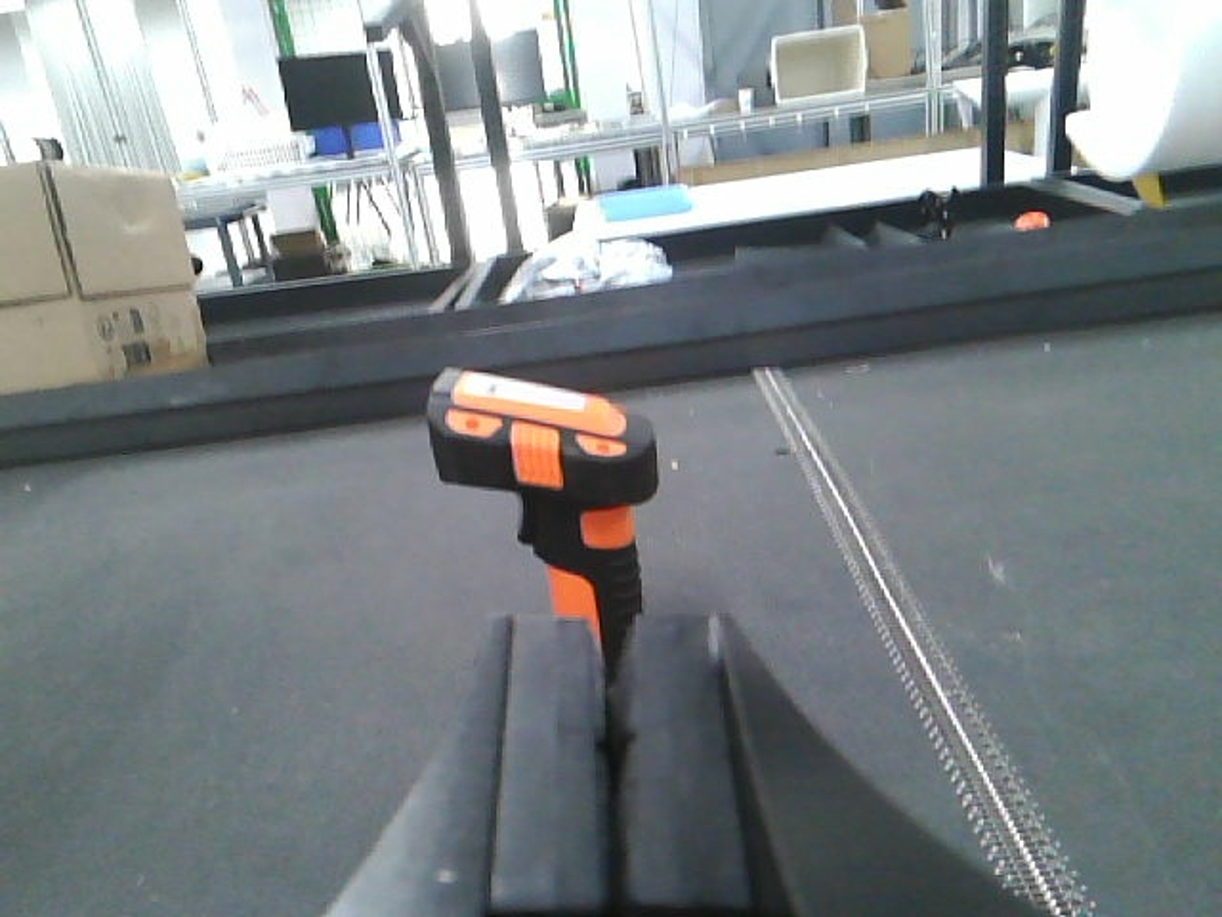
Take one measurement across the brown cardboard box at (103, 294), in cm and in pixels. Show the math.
Physical size ≈ 23.1 cm
Edge pixels: (103, 169), (103, 379)
Size in pixels = 379 − 169 = 210 px
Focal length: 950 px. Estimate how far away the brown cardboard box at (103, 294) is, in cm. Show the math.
Distance from the camera = focal length × physical size / size in pixels = 950 × 23.1 / 210 = 104.5 cm
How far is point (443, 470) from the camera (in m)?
0.411
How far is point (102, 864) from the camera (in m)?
0.433
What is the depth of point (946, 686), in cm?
47.5
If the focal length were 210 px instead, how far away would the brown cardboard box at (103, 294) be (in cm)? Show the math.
Distance from the camera = focal length × physical size / size in pixels = 210 × 23.1 / 210 = 23.1 cm
